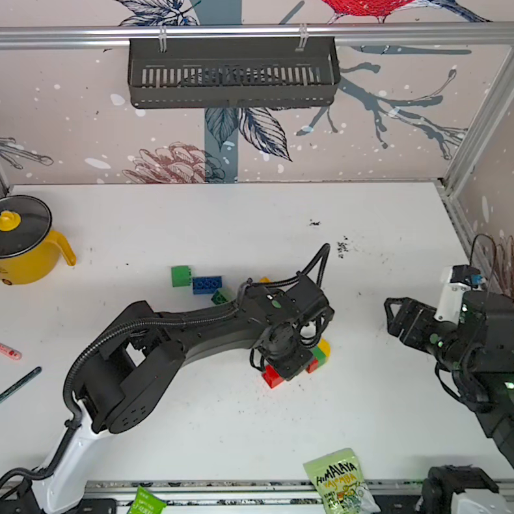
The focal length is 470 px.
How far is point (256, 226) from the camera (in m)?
1.152
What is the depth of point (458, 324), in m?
0.641
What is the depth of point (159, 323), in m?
0.556
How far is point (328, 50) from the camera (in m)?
0.950
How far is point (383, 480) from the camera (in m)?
0.806
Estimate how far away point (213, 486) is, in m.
0.806
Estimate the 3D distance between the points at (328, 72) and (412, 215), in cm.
46.1
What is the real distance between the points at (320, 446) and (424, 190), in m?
0.721
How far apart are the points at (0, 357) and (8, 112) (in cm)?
56.0
